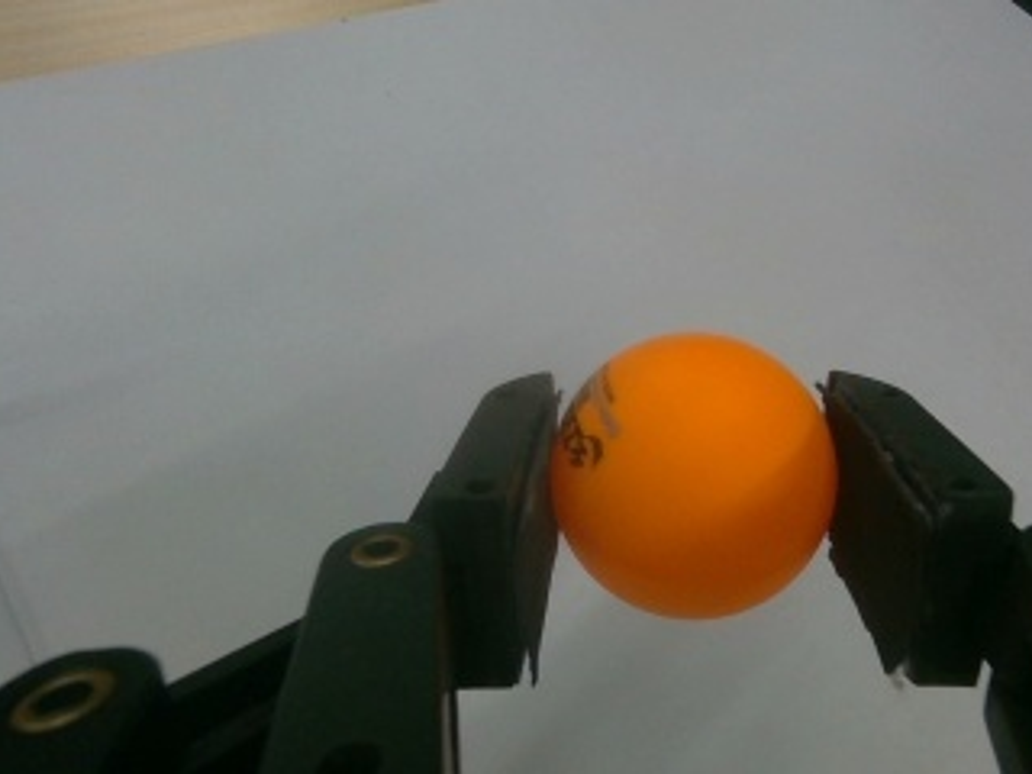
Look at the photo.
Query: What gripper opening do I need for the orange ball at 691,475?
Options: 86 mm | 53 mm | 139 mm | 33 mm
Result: 33 mm
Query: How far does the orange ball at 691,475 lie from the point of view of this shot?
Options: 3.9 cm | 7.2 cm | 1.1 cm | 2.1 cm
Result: 7.2 cm
